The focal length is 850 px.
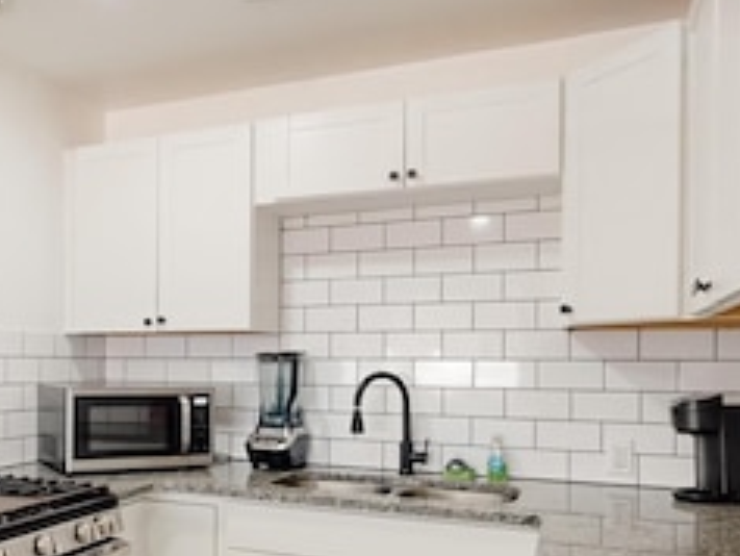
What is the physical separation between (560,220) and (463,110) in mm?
469

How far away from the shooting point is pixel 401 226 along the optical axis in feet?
10.4

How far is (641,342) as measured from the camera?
2.98 m

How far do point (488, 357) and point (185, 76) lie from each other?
1.46 meters

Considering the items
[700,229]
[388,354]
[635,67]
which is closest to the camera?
[700,229]

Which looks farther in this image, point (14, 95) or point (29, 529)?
point (14, 95)

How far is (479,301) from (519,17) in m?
0.89

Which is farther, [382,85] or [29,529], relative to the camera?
[382,85]

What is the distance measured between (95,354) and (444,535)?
65.5 inches

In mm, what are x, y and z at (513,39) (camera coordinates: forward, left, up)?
(3034, -404, 748)

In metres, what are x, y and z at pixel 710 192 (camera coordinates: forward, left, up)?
(2.04, -0.65, 0.16)

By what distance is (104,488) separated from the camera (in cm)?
230

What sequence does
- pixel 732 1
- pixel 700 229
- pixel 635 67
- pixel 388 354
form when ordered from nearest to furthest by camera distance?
pixel 732 1 → pixel 700 229 → pixel 635 67 → pixel 388 354

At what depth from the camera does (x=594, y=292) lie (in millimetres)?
2612

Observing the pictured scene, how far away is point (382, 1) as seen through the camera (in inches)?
103

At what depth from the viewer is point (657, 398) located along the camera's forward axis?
9.68 ft

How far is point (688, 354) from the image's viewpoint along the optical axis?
2942 millimetres

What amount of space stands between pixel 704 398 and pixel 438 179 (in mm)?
968

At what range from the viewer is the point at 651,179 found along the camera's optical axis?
254 centimetres

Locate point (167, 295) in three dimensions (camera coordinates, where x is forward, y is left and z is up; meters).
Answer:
(3.02, 0.74, -0.06)

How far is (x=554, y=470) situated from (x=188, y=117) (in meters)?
1.87

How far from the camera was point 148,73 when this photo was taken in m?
3.06
